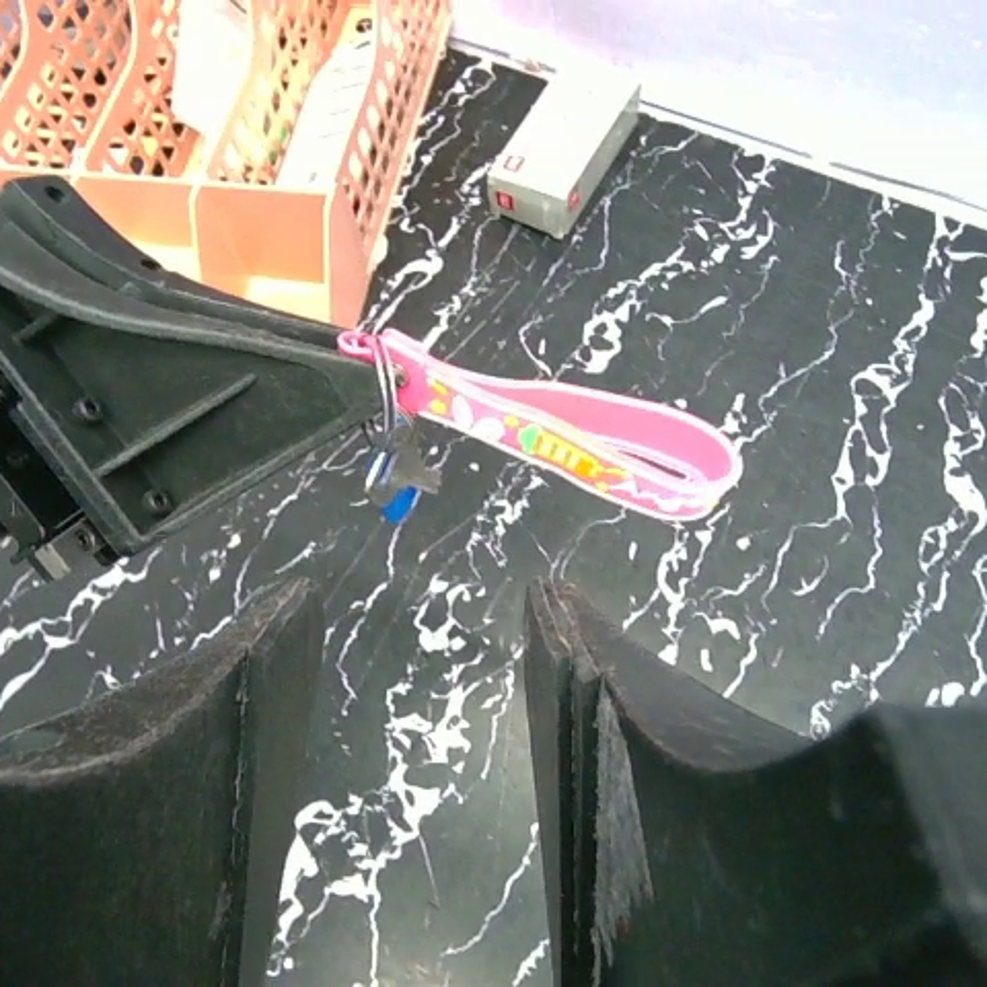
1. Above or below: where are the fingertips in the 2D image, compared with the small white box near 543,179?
Below.
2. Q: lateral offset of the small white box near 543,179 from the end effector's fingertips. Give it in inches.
Right by 2.5 inches.
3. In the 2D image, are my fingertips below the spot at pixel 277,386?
Yes.
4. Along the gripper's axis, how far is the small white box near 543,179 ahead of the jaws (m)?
0.392 metres.
